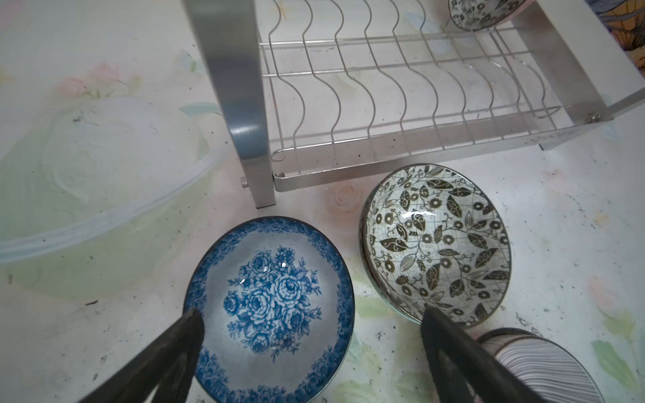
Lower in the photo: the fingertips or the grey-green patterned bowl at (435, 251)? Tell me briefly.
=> In the photo, the fingertips appear lower than the grey-green patterned bowl at (435, 251).
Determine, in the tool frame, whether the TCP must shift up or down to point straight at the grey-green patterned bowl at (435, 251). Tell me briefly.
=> It's down.
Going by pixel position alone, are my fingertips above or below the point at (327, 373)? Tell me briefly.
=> The fingertips appear above the point at (327, 373) in the photo.
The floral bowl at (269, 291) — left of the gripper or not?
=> Yep
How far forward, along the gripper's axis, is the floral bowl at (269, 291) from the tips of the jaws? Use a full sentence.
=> In the gripper's forward direction, the gap from the tips to the floral bowl at (269, 291) measures 8.4 cm.
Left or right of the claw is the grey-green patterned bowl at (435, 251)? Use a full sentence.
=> To center on the grey-green patterned bowl at (435, 251), the arm must translate right.
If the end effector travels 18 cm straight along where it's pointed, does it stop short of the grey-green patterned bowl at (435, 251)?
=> Nope
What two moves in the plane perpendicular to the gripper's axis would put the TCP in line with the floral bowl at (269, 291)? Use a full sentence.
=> The gripper should go 3.8 cm to the left and 7.7 cm down.
